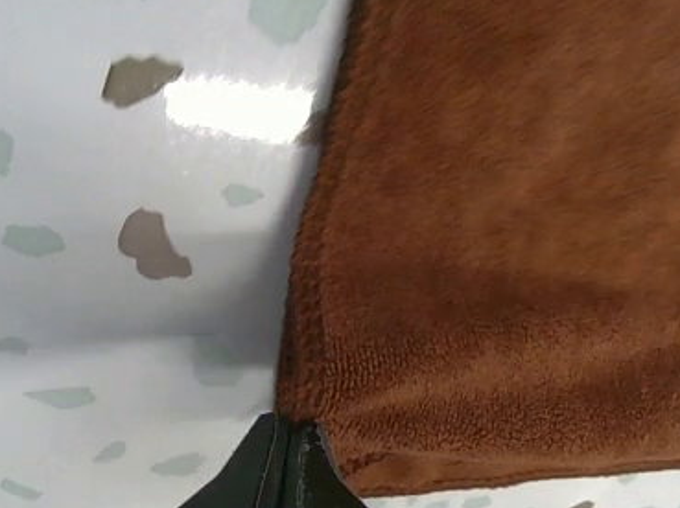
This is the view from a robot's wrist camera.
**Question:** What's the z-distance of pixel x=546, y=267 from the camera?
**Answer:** approx. 7.6 in

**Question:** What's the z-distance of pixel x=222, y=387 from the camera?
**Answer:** approx. 7.0 in

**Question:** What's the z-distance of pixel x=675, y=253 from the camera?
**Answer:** approx. 8.2 in

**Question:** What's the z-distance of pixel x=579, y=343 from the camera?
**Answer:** approx. 7.9 in

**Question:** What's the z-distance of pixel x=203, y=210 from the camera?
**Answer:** approx. 6.1 in

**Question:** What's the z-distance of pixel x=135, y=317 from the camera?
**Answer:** approx. 6.3 in

